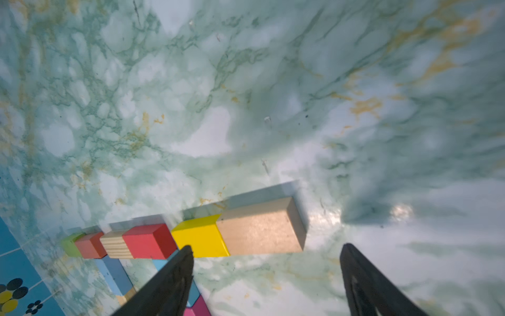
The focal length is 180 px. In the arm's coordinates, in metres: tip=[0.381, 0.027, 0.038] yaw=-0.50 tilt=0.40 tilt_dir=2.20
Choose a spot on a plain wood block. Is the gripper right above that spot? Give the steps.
Plain wood block: at (258, 228)
Spot straight below the gripper: (273, 233)
Error right in the picture: about -0.010 m
Error up in the picture: about 0.000 m
Picture right, in the arm's axes = (cos(yaw), sin(yaw)) = (cos(-0.50), sin(-0.50)) = (0.878, -0.479)
Picture up, in the arm's axes = (-sin(yaw), cos(yaw)) = (0.479, 0.878)
Move = error right * picture right + error up * picture up = -0.010 * (0.878, -0.479) + 0.000 * (0.479, 0.878) = (-0.009, 0.005) m
Goal = tip + move = (0.381, 0.027) + (-0.009, 0.005) = (0.372, 0.032) m
Distance to move = sqrt((-0.009)^2 + 0.005^2) = 0.010 m
Lined up (within 0.02 m)? 0.010 < 0.02, so yes
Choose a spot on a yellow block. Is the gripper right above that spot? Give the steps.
Yellow block: at (197, 233)
Spot straight below the gripper: (273, 233)
Error right in the picture: about -0.062 m
Error up in the picture: about -0.019 m
Picture right, in the arm's axes = (cos(yaw), sin(yaw)) = (cos(-0.50), sin(-0.50)) = (0.878, -0.479)
Picture up, in the arm's axes = (-sin(yaw), cos(yaw)) = (0.479, 0.878)
Move = error right * picture right + error up * picture up = -0.062 * (0.878, -0.479) + (-0.019) * (0.479, 0.878) = (-0.064, 0.013) m
Goal = tip + move = (0.381, 0.027) + (-0.064, 0.013) = (0.317, 0.040) m
Distance to move = sqrt((-0.064)^2 + 0.013^2) = 0.065 m
Lined up (within 0.02 m)? 0.065 >= 0.02, so no
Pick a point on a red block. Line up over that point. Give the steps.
Red block: at (150, 241)
Spot straight below the gripper: (273, 233)
Error right in the picture: about -0.126 m
Error up in the picture: about -0.049 m
Picture right, in the arm's axes = (cos(yaw), sin(yaw)) = (cos(-0.50), sin(-0.50)) = (0.878, -0.479)
Picture up, in the arm's axes = (-sin(yaw), cos(yaw)) = (0.479, 0.878)
Move = error right * picture right + error up * picture up = -0.126 * (0.878, -0.479) + (-0.049) * (0.479, 0.878) = (-0.134, 0.017) m
Goal = tip + move = (0.381, 0.027) + (-0.134, 0.017) = (0.247, 0.044) m
Distance to move = sqrt((-0.134)^2 + 0.017^2) = 0.135 m
Lined up before the move (within 0.02 m)? 0.135 >= 0.02, so no
